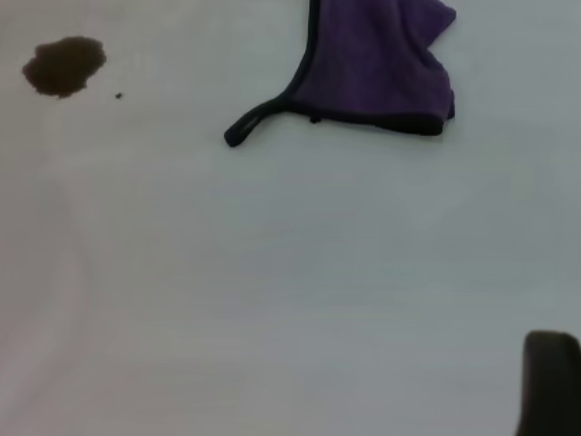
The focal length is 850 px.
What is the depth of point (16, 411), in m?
0.463
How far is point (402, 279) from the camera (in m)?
0.502
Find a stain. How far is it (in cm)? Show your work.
Pixel: (65, 66)
Edge pixels: (26, 79), (105, 56)
Span in the image = √((105 - 26)² + (79 - 56)²) = 82 px
True span ≈ 5.3 cm
Distance from the camera = focal length × true span / span in the image = 850 × 5.3 / 82 = 54.9 cm
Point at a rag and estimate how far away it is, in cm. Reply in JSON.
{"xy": [375, 52], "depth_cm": 58.2}
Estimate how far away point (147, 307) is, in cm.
49.3
